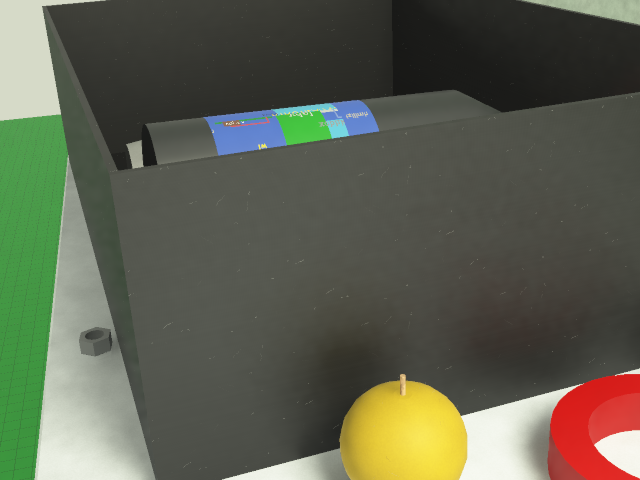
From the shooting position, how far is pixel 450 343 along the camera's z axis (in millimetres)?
448

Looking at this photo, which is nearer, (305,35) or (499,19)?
(499,19)

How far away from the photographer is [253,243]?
0.387 m

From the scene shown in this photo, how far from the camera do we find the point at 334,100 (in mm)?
1019

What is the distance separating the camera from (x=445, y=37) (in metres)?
0.887

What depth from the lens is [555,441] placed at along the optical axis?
1.333 ft

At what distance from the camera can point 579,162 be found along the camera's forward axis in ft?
1.420

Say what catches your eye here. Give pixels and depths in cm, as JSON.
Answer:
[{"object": "nut", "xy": [95, 341], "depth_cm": 54.6}]

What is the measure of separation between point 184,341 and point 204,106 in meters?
0.613

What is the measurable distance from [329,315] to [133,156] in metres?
0.385

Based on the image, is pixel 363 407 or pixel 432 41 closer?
pixel 363 407

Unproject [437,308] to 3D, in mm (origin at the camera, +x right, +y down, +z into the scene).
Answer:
(61, 36, 436)

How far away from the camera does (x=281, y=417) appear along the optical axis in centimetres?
42.8

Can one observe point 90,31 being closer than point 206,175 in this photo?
No

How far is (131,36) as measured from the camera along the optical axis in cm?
91.2

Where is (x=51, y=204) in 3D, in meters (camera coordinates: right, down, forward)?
(-1.122, -0.148, 3.502)

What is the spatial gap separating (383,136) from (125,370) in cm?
24.6

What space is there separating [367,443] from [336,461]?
0.063 meters
